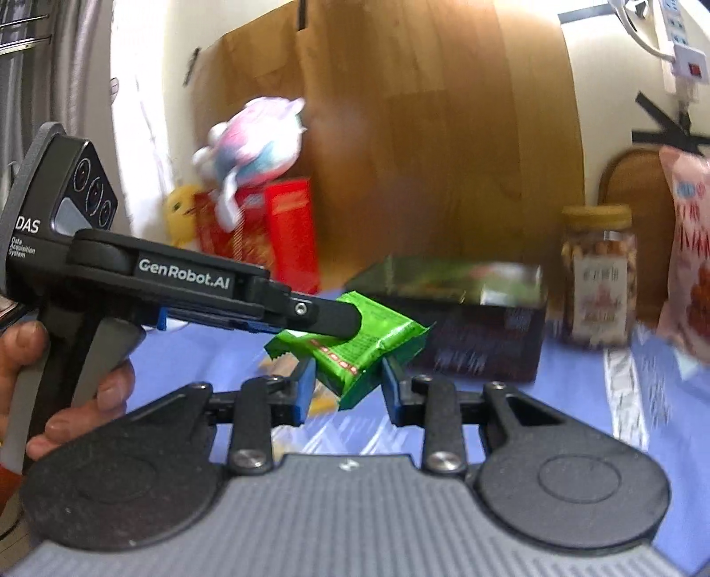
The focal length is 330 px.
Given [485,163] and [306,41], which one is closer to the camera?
[485,163]

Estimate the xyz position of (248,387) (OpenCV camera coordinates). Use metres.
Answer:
(-0.029, 0.030, 0.091)

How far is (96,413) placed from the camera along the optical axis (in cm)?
11.3

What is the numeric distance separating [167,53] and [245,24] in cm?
31.7

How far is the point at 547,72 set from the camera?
0.952 ft

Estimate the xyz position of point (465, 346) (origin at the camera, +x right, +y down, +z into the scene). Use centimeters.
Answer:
(11.0, 5.7, 28.5)

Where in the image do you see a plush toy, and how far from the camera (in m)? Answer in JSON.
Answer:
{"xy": [253, 142], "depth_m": 0.417}

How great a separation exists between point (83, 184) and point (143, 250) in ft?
0.259

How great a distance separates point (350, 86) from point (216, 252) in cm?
35.2

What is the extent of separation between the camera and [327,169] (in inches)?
20.27

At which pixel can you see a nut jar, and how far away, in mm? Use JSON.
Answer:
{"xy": [597, 275], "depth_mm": 268}

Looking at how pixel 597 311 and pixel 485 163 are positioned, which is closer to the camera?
pixel 597 311

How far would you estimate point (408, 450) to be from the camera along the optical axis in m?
0.220

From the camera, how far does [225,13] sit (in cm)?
48.9

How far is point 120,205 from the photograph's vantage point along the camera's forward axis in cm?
68.5

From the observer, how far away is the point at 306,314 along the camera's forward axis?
151mm

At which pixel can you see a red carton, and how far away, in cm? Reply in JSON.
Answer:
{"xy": [275, 231], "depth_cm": 46.9}

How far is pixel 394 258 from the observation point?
43.3 cm

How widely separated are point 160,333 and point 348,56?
1.710 ft

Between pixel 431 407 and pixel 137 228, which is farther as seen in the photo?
pixel 137 228

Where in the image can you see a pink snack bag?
(688, 262)
